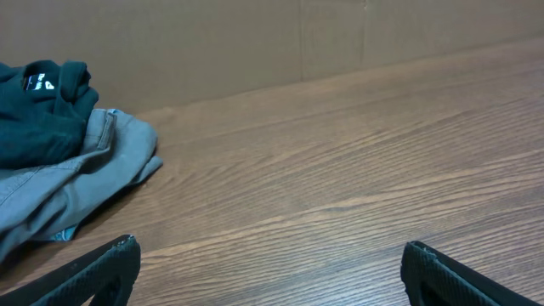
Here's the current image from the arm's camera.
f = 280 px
the dark garment located at (48, 97) offset from gripper (L/R) (cm; use signs: + is right) ... -26.5
sideways offset of the grey garment located at (52, 195) from fingertips (cm; count right as positive) ... -22.9
fingers to the grey garment located at (52, 195) forward along the gripper's pointing direction (cm) ... 16.5
the dark garment located at (48, 97) range from camera (cm) ... 32.3
